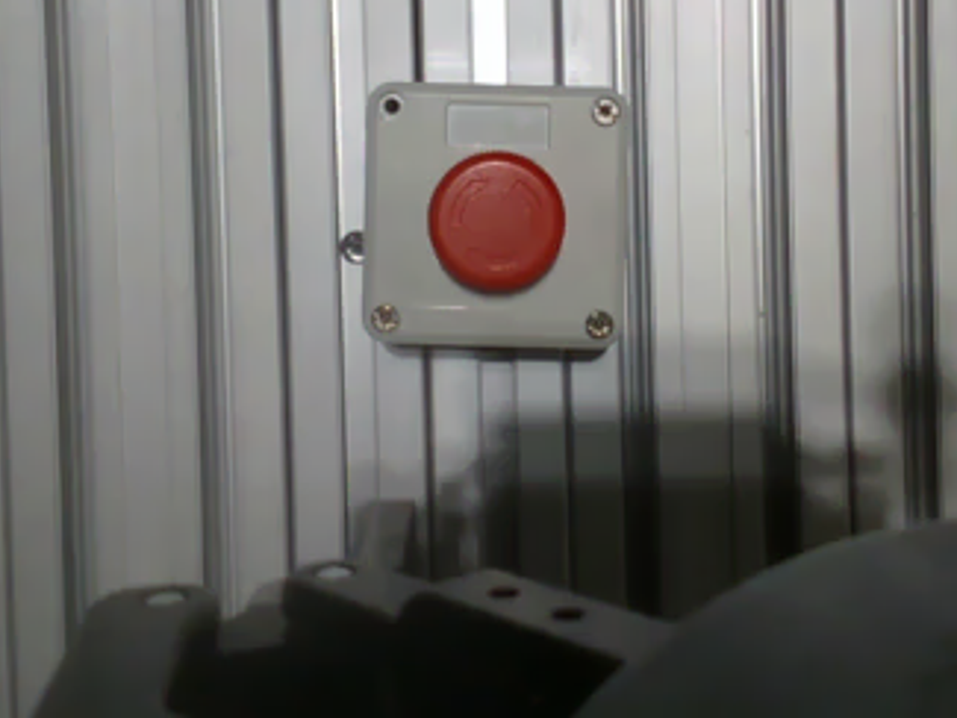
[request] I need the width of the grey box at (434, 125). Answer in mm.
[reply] roughly 69 mm
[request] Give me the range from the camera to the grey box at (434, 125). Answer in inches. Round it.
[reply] roughly 14 in
